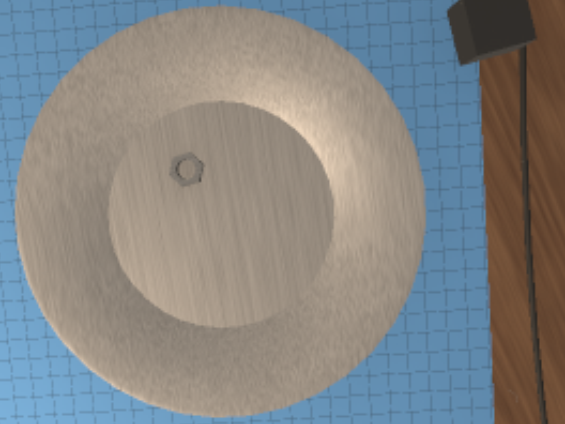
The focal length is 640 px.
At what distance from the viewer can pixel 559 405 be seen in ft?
1.17

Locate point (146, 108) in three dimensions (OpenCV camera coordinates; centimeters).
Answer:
(-7.2, -5.5, 33.9)

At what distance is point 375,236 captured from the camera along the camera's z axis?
33.9 cm

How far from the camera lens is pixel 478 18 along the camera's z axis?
0.32 meters

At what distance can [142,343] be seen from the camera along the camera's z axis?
1.122ft

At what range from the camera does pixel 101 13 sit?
343 mm

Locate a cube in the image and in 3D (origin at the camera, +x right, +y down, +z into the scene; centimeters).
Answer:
(491, 22), at (9.9, -9.0, 31.5)

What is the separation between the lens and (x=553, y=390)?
357 mm

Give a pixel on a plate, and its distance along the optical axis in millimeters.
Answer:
(234, 243), 346 millimeters

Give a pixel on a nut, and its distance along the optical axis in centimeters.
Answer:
[176,174], 33.5 centimeters

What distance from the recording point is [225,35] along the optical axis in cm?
33.0

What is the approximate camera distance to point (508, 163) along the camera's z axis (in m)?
0.35
